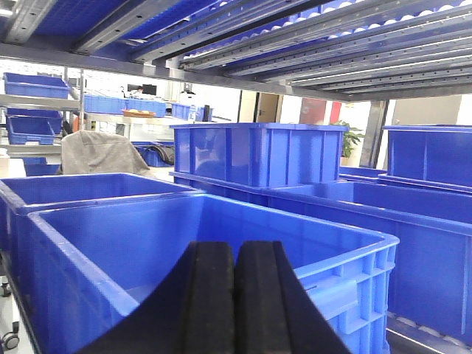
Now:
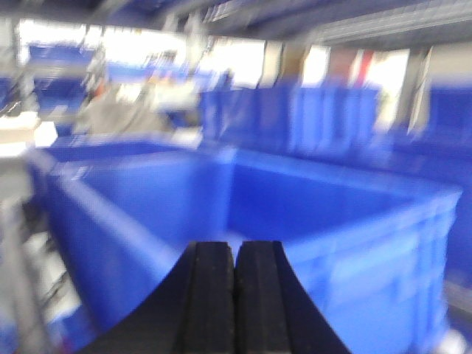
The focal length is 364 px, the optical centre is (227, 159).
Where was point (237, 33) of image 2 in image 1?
[210, 76]
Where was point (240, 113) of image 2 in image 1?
[212, 151]
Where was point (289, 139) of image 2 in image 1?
[258, 178]
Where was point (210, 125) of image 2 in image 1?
[183, 162]
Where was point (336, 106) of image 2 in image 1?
[303, 147]
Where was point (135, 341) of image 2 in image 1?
on the gripper
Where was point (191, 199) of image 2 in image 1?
[160, 239]
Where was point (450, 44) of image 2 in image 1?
[409, 90]
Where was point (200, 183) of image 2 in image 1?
[169, 223]
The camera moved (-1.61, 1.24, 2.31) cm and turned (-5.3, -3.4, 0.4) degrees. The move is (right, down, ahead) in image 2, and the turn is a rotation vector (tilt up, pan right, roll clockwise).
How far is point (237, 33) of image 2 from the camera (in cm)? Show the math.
In image 1: (210, 76)
Lens distortion: small
With the camera's turn undone = (210, 76) rotated by (5.3, 3.4, -0.4) degrees = (231, 40)
Shift in y = 40 - 33 = 7 px, too small to triangulate
Depth ≈ 109.1 cm
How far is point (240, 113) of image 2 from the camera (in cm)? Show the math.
In image 1: (212, 151)
Lens distortion: small
With the camera's turn undone = (212, 151) rotated by (5.3, 3.4, -0.4) degrees = (233, 117)
Shift in x = 233 - 240 = -7 px, too small to triangulate
Depth ≈ 93.7 cm
